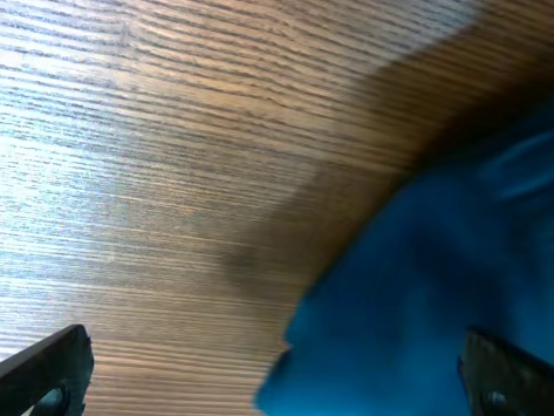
Who is nearer to the camera, pixel (294, 280) or pixel (333, 159)? Answer: pixel (333, 159)
How far off is pixel (402, 111) from pixel (333, 159)? Use inches. Roughly is fine. Number only. Answer: 1
How far from the camera would you say pixel (423, 165) is? Use inches. Roughly is fine. Number only. Answer: 6
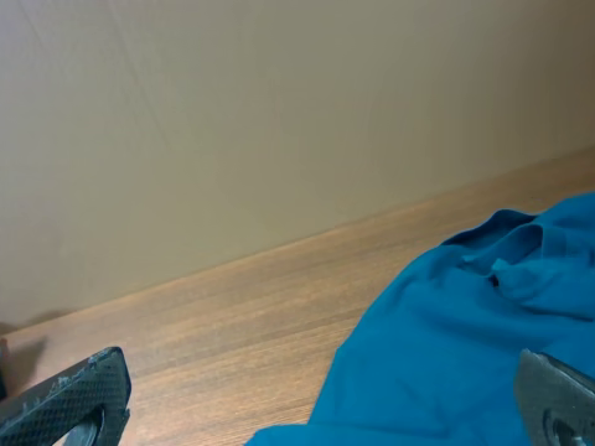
Who is nearer to the camera, pixel (465, 61) or pixel (523, 257)? Answer: pixel (523, 257)
How far off is pixel (523, 257) from pixel (500, 66)? Use inches. Roughly is fine. Number only. Answer: 12
How far from the camera would you say pixel (500, 66) is? Use inches. Roughly is fine. Number only. Answer: 20
